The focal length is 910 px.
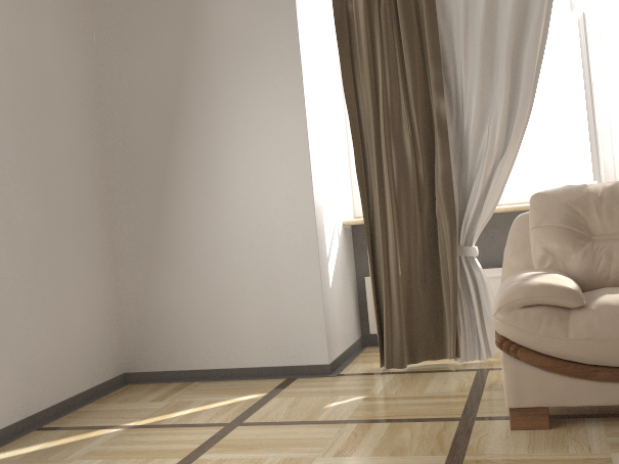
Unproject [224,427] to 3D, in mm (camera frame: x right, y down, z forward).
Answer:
(-365, 837, 3918)

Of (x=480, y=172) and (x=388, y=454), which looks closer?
(x=388, y=454)

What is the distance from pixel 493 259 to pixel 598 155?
1.01 m

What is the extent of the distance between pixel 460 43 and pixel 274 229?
1401mm

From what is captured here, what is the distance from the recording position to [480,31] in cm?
474

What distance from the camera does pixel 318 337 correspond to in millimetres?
4881

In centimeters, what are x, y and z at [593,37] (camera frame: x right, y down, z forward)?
(169, -116, 541)

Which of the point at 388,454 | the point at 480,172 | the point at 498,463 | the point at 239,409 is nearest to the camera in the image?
the point at 498,463

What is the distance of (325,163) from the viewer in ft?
17.0

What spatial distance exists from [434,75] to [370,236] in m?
0.93

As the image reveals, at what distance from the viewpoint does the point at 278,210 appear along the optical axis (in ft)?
16.1

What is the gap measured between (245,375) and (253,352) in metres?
0.14

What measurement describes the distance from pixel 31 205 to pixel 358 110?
1.79 m

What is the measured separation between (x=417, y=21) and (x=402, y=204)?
0.98 m

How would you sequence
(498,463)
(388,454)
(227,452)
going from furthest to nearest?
1. (227,452)
2. (388,454)
3. (498,463)

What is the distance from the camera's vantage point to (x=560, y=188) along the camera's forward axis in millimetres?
4158

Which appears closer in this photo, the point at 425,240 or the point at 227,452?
the point at 227,452

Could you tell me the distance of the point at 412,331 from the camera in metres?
4.90

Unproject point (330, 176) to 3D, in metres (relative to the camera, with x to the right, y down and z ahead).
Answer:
(0.12, -0.33, 5.29)

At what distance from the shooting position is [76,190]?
4.79 metres

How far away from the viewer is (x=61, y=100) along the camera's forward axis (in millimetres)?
4705

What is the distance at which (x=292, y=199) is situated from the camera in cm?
488

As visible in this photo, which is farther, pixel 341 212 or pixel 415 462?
pixel 341 212
